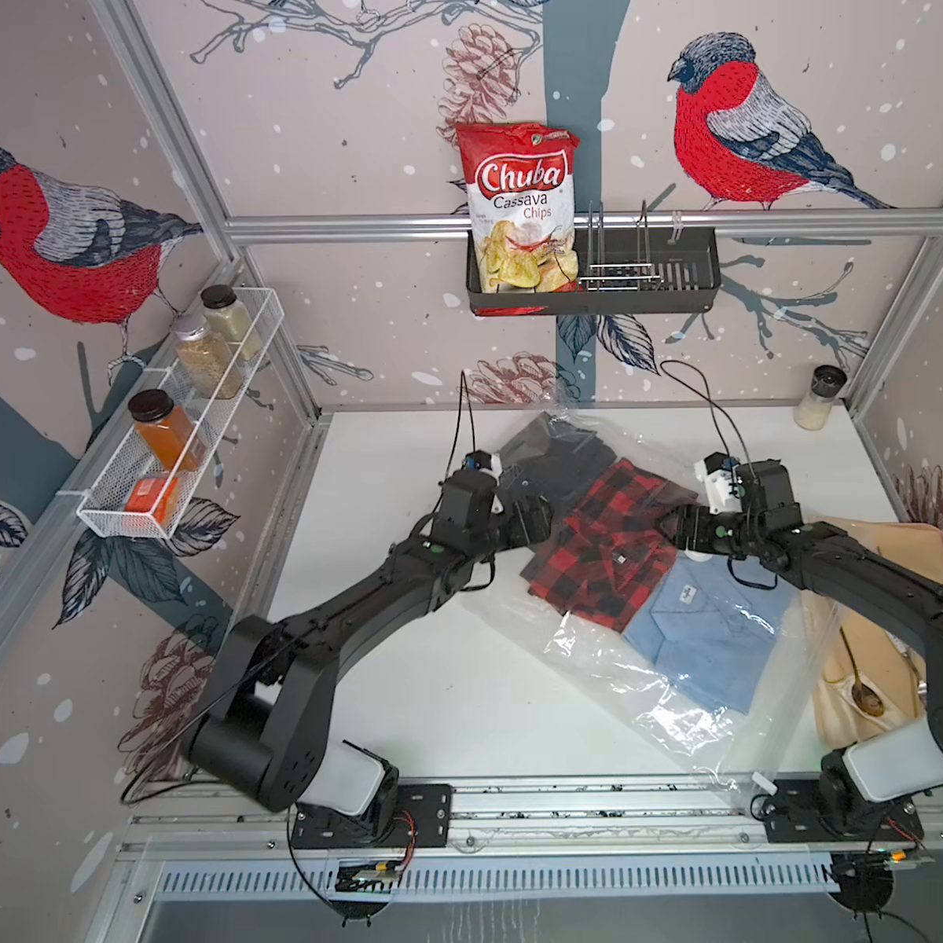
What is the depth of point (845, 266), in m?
1.063
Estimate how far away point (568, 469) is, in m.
1.083
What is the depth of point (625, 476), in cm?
108.6
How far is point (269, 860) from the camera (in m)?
0.722
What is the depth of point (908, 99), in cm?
84.2
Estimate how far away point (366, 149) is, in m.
0.899
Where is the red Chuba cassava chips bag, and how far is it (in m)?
(519, 180), 0.831 m
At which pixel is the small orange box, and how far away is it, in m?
(147, 497), 0.682 m
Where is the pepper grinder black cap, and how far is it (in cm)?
(827, 382), 111.6 cm
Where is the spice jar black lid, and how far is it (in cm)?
(216, 297), 81.7 cm
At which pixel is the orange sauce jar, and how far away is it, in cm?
(162, 425), 67.0 cm
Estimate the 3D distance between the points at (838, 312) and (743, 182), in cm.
35.7
